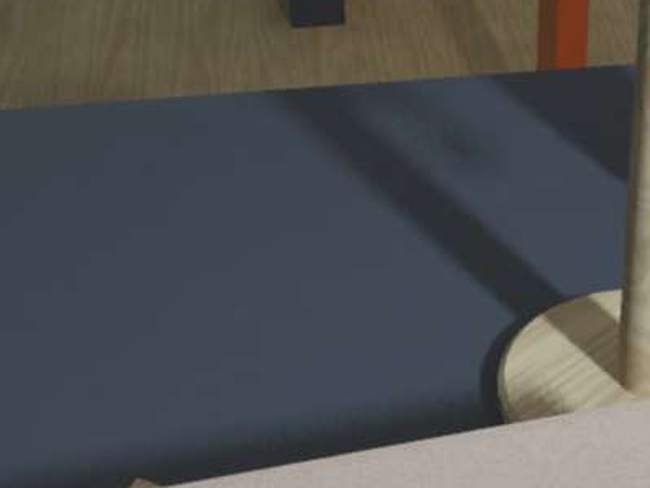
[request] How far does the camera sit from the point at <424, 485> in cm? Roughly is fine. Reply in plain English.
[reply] 56 cm.
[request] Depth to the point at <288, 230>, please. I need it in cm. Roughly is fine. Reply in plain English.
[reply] About 93 cm.
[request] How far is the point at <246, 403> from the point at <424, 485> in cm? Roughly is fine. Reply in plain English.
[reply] Straight line: 28 cm.
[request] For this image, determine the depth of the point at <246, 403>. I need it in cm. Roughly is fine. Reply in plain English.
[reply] Depth: 83 cm.
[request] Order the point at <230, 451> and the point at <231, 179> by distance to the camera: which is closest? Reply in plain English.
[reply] That would be the point at <230, 451>.
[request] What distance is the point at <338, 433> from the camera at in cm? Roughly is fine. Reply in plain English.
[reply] The point at <338, 433> sits about 81 cm away.
